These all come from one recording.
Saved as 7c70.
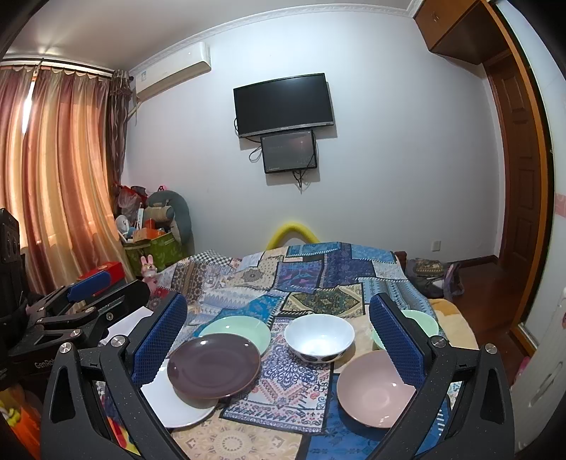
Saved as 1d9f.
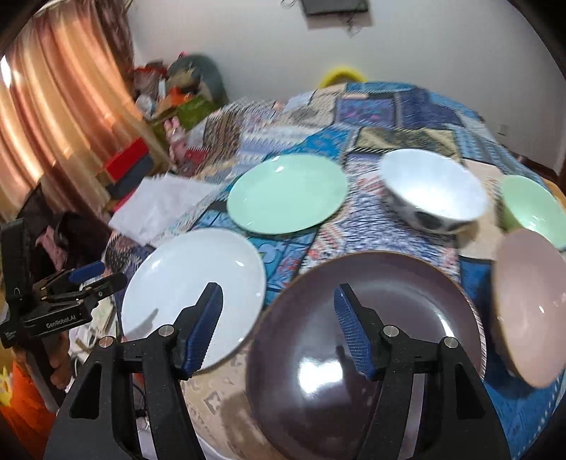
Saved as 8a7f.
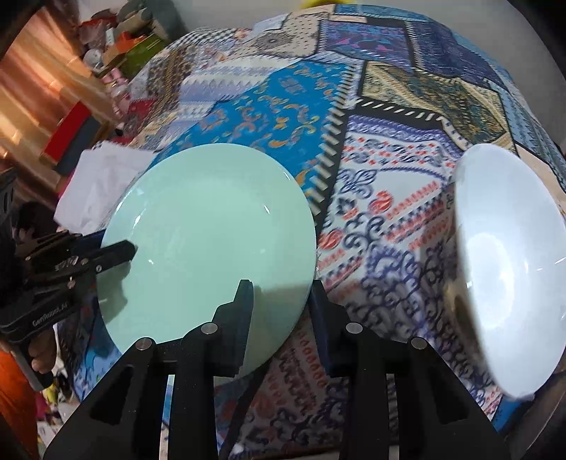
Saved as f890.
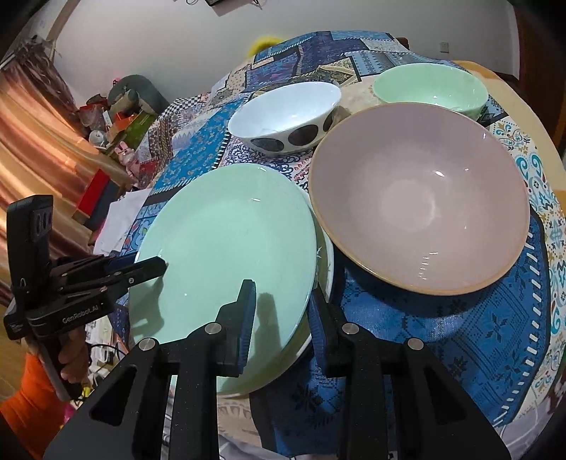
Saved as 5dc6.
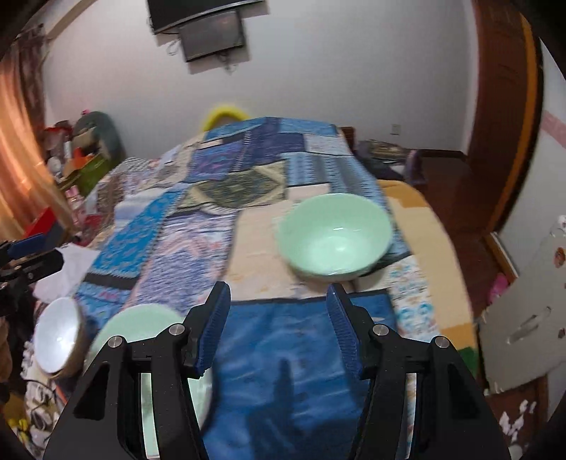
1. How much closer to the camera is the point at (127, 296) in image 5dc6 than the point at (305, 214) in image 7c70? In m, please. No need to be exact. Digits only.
1.4
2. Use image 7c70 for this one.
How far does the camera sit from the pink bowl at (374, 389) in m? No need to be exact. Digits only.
0.3
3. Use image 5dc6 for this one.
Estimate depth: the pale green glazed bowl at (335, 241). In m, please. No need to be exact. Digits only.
0.3
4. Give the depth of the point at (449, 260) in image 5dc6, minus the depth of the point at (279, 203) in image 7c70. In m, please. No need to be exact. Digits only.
-1.5
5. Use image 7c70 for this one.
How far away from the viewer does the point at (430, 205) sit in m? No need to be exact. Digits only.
1.5
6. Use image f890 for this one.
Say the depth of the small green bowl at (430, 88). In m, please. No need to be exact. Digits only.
0.2
